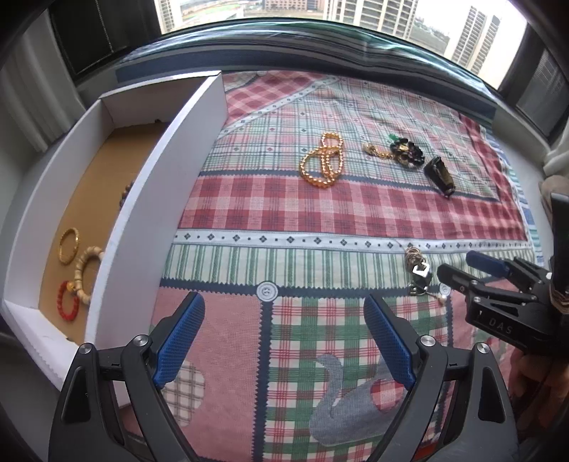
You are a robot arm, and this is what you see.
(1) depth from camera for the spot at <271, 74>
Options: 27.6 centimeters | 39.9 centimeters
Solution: 39.9 centimeters
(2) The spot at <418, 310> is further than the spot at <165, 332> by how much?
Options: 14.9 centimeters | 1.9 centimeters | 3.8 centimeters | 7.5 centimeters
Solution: 14.9 centimeters
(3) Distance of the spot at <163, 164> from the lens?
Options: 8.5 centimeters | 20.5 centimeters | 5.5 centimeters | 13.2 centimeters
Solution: 20.5 centimeters
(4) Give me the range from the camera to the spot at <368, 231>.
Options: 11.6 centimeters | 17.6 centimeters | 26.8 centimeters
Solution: 26.8 centimeters
